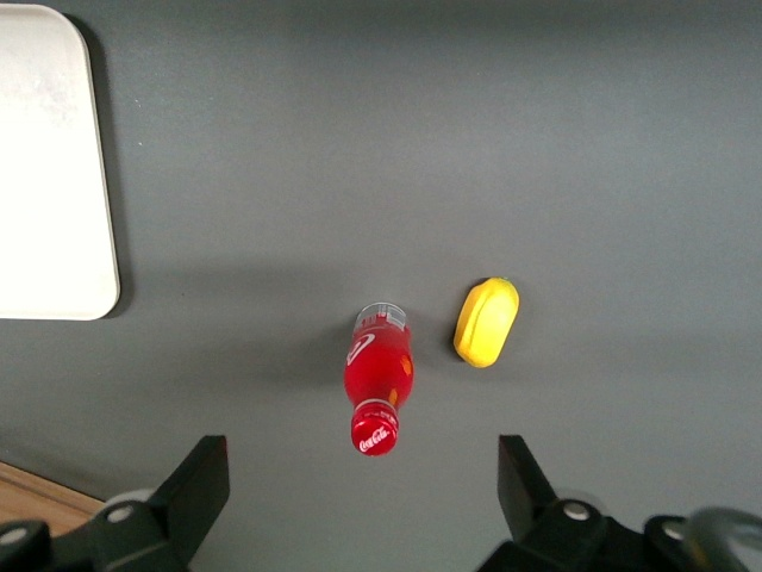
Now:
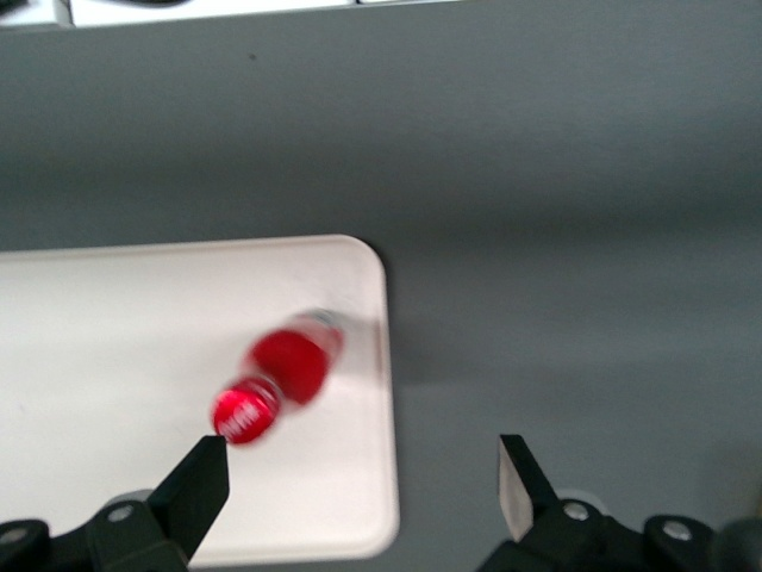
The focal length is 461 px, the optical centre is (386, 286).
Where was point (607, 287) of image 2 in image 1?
[312, 84]
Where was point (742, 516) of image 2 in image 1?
[438, 320]
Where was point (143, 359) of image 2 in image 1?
out of view
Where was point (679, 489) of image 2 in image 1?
[380, 290]
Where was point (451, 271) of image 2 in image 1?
[154, 54]
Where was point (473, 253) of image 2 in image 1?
[175, 36]
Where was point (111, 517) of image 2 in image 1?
on the gripper
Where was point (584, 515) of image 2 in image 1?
on the gripper
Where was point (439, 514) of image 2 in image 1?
[157, 293]
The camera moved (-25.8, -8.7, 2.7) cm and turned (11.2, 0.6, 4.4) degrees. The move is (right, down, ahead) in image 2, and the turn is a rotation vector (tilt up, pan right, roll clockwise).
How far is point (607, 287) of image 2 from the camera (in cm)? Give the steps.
In image 1: (312, 84)
Lens distortion: small
Without the rotation = (312, 84) rotated by (-11.2, -0.6, -4.4) degrees = (301, 190)
Parallax in x = 301 - 607 = -306 px
Pixels from centre = 301 - 386 = -85 px
Depth = (focal length * move right - pixels from centre * move ahead) / parallax = (461 * (-25.8) - (-85) * 2.7) / (-306) = (-11893.8 - (-229.5)) / (-306) = -11664.3 / (-306) = 38.1 cm
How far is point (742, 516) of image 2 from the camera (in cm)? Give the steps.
In image 1: (438, 320)
Lens distortion: small
Without the rotation = (438, 320) rotated by (-11.2, -0.6, -4.4) degrees = (441, 409)
Parallax in x = 441 - 742 = -301 px
Pixels from centre = 441 - 386 = 55 px
Depth = (focal length * move right - pixels from centre * move ahead) / parallax = (461 * (-25.8) - 55 * 2.7) / (-301) = (-11893.8 - 148.5) / (-301) = -12042.3 / (-301) = 40.0 cm
